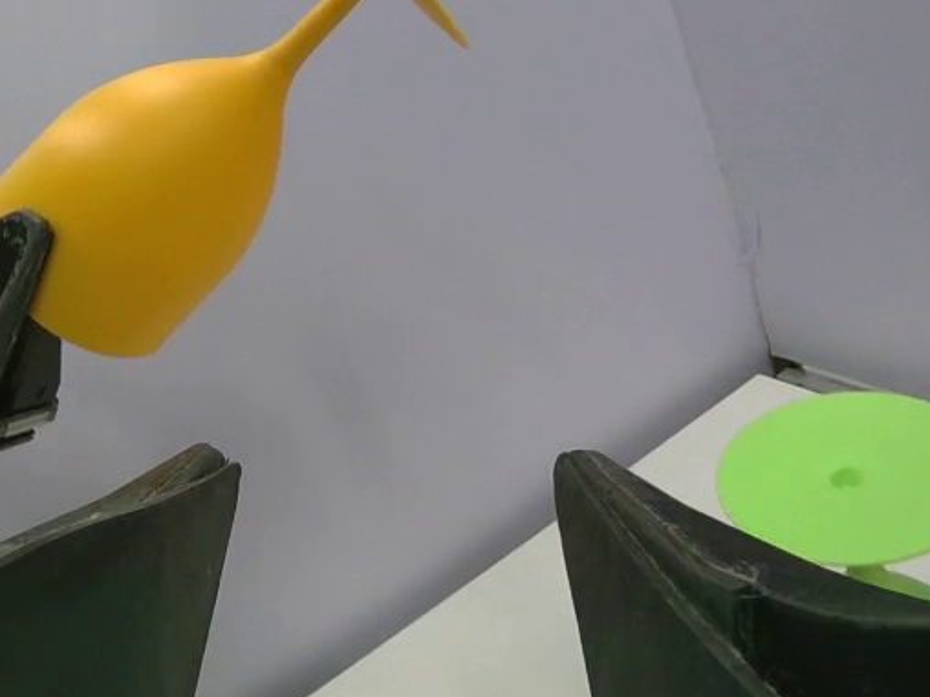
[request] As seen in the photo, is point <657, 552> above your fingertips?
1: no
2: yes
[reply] 1: no
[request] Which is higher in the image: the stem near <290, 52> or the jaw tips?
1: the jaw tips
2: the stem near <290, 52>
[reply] 2: the stem near <290, 52>
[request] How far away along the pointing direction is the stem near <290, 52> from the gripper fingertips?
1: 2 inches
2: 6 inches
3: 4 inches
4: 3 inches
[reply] 2: 6 inches
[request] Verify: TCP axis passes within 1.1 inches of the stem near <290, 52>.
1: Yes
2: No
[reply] 2: No
